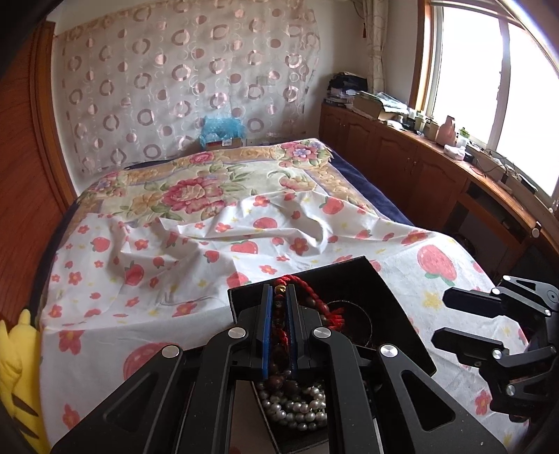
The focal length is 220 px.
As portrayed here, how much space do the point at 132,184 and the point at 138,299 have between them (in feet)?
2.388

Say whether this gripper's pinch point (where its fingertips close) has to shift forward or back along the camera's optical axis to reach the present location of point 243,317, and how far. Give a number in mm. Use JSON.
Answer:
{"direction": "back", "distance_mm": 35}

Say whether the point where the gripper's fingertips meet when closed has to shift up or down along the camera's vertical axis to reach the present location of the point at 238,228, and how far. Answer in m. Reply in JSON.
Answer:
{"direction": "up", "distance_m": 0.063}

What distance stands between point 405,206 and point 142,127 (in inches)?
83.31

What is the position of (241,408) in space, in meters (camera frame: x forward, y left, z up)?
(0.134, 0.032, -0.141)

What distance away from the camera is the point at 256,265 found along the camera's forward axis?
521mm

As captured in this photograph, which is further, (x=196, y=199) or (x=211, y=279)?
(x=196, y=199)

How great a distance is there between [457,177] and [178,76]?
204.9cm

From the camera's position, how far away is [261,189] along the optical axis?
2.940 feet

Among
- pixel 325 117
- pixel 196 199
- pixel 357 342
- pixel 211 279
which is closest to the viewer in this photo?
pixel 357 342

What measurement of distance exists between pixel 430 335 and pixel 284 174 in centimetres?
94.1

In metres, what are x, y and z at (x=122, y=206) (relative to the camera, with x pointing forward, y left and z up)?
(0.751, 0.687, 0.135)

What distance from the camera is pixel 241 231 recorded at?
0.665 m

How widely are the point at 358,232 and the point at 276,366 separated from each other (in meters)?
0.521

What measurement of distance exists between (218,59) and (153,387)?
193.7 cm

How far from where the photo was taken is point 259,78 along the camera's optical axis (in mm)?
1454

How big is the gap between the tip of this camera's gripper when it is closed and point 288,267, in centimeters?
42.9

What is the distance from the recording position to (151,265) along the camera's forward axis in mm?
496

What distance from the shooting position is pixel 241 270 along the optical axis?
0.450m

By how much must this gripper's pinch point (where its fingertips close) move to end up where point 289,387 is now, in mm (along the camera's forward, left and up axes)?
(2, -8, -78)

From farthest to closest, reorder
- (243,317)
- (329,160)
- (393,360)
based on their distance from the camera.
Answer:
(329,160), (243,317), (393,360)

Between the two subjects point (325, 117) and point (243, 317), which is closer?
point (243, 317)

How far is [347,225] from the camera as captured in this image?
2.098 feet

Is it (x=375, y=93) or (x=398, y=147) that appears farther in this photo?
(x=375, y=93)

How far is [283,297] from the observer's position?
0.125m

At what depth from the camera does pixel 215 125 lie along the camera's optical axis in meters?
1.596

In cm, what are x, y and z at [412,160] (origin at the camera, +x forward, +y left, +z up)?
(113.8, -86.4, 50.2)
